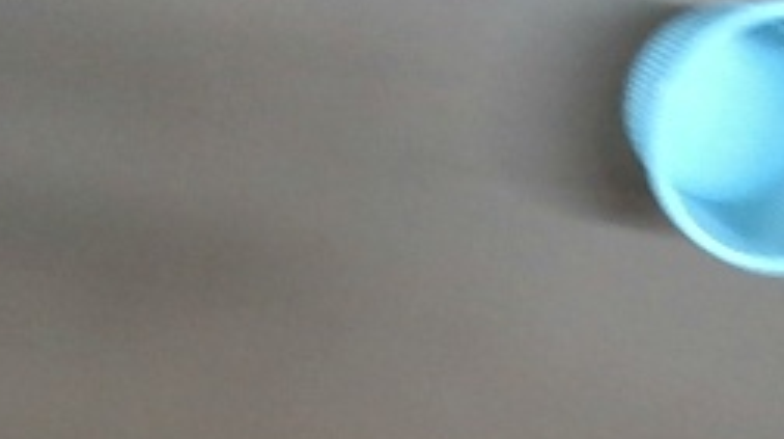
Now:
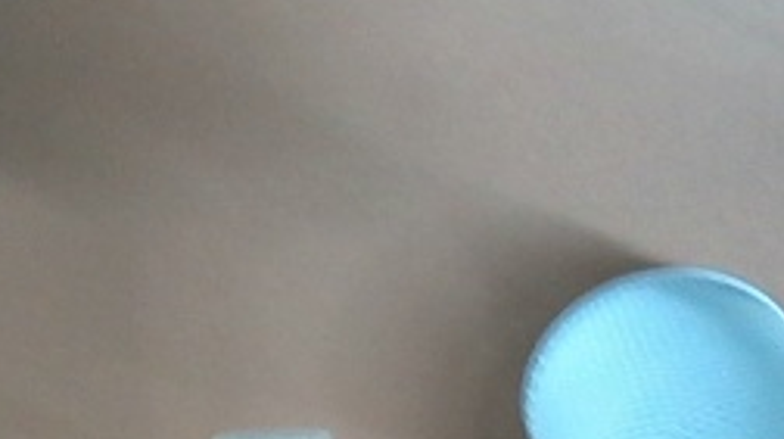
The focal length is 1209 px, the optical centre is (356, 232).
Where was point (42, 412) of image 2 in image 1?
[318, 225]
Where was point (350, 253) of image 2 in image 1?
[495, 53]
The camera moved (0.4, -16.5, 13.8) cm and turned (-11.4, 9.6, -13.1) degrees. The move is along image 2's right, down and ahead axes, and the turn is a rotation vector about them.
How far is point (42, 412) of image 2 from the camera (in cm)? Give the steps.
Match in image 1: (318, 225)
Lens distortion: small
Without the rotation = (318, 225) rotated by (11.4, -9.6, 13.1) degrees = (141, -53)
Parallax in y = -53 - 412 = -465 px
Pixels from centre = -53 - 232 = -285 px
Depth = (focal length * move down - pixels from centre * move ahead) / parallax = (1209 * (-16.5) - (-285) * 13.8) / (-465) = (-19948.5 - (-3933)) / (-465) = -16015.5 / (-465) = 34.4 cm
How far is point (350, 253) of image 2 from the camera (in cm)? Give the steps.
Match in image 1: (495, 53)
Lens distortion: small
Without the rotation = (495, 53) rotated by (11.4, -9.6, 13.1) degrees = (361, -185)
Parallax in y = -185 - 253 = -438 px
Pixels from centre = -185 - 232 = -417 px
Depth = (focal length * move down - pixels from centre * move ahead) / parallax = (1209 * (-16.5) - (-417) * 13.8) / (-438) = (-19948.5 - (-5754.6)) / (-438) = -14193.9 / (-438) = 32.4 cm
